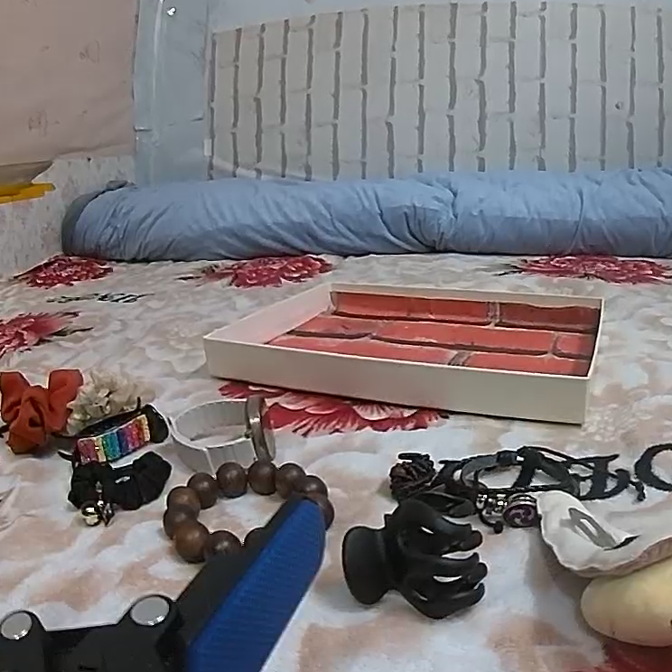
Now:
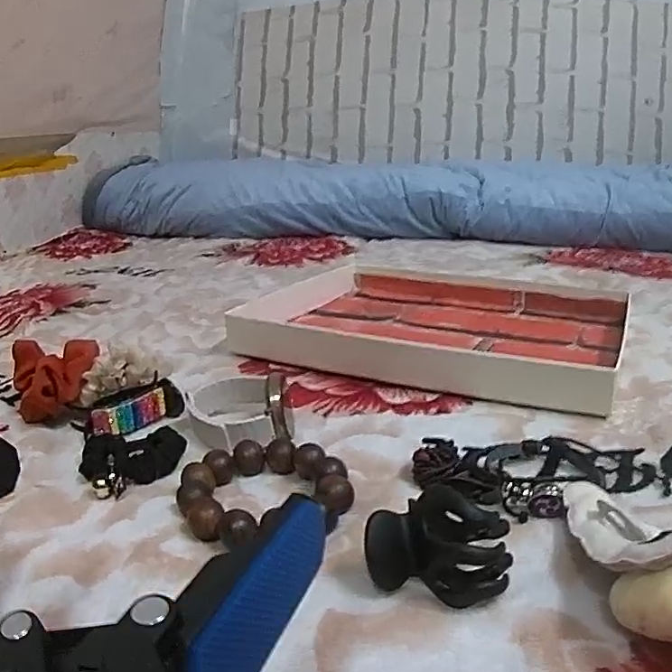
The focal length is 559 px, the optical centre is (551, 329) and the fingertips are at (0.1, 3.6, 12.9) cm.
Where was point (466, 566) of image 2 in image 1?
[442, 578]
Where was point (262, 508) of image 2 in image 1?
[245, 527]
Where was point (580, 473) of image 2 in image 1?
[554, 482]
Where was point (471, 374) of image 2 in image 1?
[446, 388]
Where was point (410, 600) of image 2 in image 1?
[389, 611]
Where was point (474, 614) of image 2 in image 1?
[451, 623]
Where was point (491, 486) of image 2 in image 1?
[463, 499]
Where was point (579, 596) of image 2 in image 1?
[553, 602]
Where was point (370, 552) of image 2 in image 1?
[348, 567]
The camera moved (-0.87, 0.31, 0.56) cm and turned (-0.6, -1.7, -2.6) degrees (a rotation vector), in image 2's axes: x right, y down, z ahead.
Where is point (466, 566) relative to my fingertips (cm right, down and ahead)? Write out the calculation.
In image 1: (442, 578)
Lens distortion: too large to triangulate
Depth ≈ 18.6 cm
Right of the camera ≈ -3.0 cm
Down from the camera ≈ 8.5 cm
Offset = (right, down, depth) − fingertips = (-3.0, 8.5, 18.6) − (0.1, 3.6, 12.9) = (-3.1, 4.9, 5.7) cm
Would closing now pinch that exact spot? no
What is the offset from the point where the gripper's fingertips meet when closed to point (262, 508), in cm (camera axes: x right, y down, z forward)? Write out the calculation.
In image 1: (245, 527)
Lens distortion: too large to triangulate
Depth ≈ 24.0 cm
Right of the camera ≈ -14.3 cm
Down from the camera ≈ 8.8 cm
Offset = (right, down, depth) − fingertips = (-14.3, 8.8, 24.0) − (0.1, 3.6, 12.9) = (-14.4, 5.2, 11.1) cm
Would closing now pinch that exact spot? no
